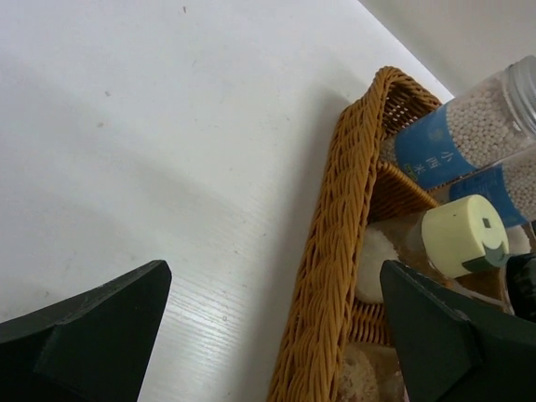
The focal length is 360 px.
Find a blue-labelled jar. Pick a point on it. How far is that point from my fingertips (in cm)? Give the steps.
Where the fingertips would meet: pixel (273, 268), depth ≈ 14.9 cm
Blue-labelled jar: pixel (516, 109), depth ≈ 23.5 cm
Forward = object depth - fingertip depth = 23.5 - 14.9 = 8.6 cm
Right of the fingertips ≈ 15.6 cm
Down from the fingertips ≈ -9.5 cm
Total distance = sqrt(forward^2 + right^2 + down^2) = sqrt(8.6^2 + 15.6^2 + (-9.5)^2) = 20.2 cm
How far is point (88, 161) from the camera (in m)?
0.214
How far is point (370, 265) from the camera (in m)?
0.263
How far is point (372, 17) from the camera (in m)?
0.472
